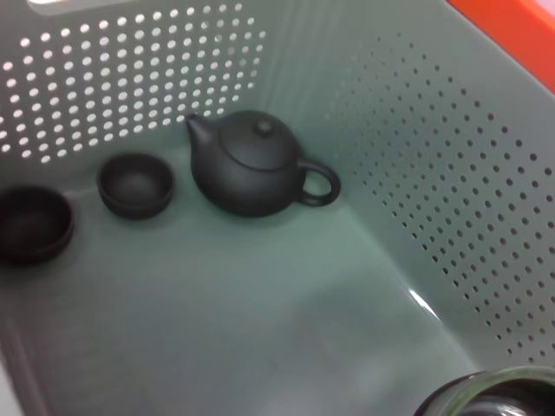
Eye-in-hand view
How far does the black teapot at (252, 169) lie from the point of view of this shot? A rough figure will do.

32 cm.

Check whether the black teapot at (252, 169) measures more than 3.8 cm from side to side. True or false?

True.

